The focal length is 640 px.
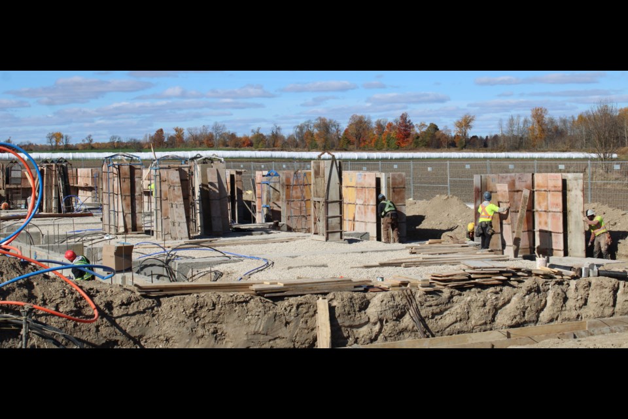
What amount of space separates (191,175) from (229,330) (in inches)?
368

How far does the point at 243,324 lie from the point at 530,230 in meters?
9.48

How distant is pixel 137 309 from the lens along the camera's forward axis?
1051 cm

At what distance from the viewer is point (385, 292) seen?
40.5ft

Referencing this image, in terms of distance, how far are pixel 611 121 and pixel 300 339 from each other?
3572cm

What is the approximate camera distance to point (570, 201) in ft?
55.7

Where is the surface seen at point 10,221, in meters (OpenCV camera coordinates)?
(-12.54, 0.50, 26.59)

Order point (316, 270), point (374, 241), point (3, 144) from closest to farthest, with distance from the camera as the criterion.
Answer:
1. point (3, 144)
2. point (316, 270)
3. point (374, 241)

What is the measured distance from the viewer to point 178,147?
7812 centimetres

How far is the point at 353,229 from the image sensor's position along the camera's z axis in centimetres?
2177

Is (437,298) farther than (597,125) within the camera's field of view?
No

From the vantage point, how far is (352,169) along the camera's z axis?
46250 millimetres

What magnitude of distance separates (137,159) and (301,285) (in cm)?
1304

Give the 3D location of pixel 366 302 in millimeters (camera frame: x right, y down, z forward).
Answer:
(975, 1735, 12078)

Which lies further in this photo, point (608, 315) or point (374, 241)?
point (374, 241)

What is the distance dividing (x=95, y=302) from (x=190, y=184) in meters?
9.60

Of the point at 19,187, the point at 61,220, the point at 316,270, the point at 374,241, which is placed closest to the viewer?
the point at 316,270

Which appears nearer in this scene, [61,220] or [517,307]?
[517,307]

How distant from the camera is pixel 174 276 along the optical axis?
15312 millimetres

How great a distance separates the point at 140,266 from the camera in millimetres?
15625

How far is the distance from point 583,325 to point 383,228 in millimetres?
8113

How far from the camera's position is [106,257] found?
47.8ft

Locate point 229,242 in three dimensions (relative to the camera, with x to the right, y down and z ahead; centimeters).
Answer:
(-245, 96, 1864)
